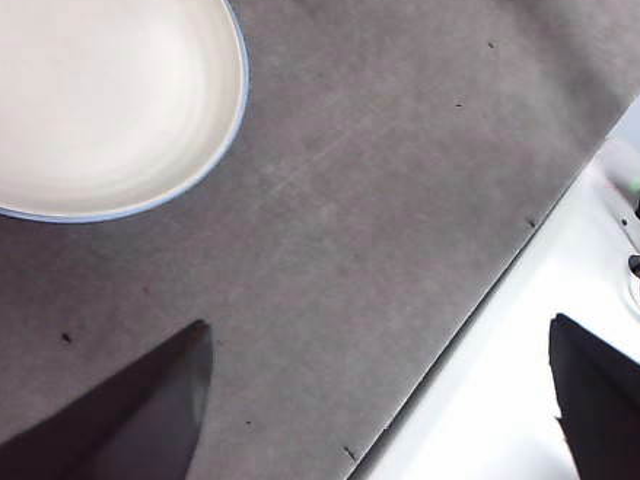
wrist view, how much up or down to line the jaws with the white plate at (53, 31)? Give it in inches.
0.8 inches up
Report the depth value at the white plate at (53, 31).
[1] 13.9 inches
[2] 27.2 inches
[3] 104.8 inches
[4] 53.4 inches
1
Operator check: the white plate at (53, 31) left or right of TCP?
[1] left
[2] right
1
